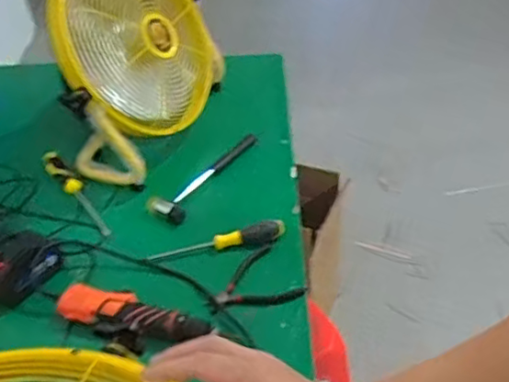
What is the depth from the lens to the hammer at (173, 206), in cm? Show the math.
Edges: (148, 211), (256, 140)
Physical size across the line of sight ≈ 24.1 cm
Size in the image = √((256 − 148)² + (211 − 140)²) = 129 px
Focal length ≈ 590 px
Distance from the camera = focal length × physical size / size in the image = 590 × 24.1 / 129 = 110.2 cm
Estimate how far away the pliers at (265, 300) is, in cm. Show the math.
Edges: (218, 293), (305, 293)
Physical size across the line of sight ≈ 13.4 cm
Size in the image = 305 − 218 = 87 px
Distance from the camera = focal length × physical size / size in the image = 590 × 13.4 / 87 = 90.9 cm
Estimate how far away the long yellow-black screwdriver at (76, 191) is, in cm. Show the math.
Edges: (43, 155), (111, 232)
Physical size across the line of sight ≈ 18.4 cm
Size in the image = √((111 − 43)² + (232 − 155)²) = 103 px
Distance from the camera = focal length × physical size / size in the image = 590 × 18.4 / 103 = 105.4 cm
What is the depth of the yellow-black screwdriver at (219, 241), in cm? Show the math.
Edges: (151, 261), (283, 221)
Physical size across the line of sight ≈ 22.5 cm
Size in the image = √((283 − 151)² + (261 − 221)²) = 138 px
Distance from the camera = focal length × physical size / size in the image = 590 × 22.5 / 138 = 96.2 cm
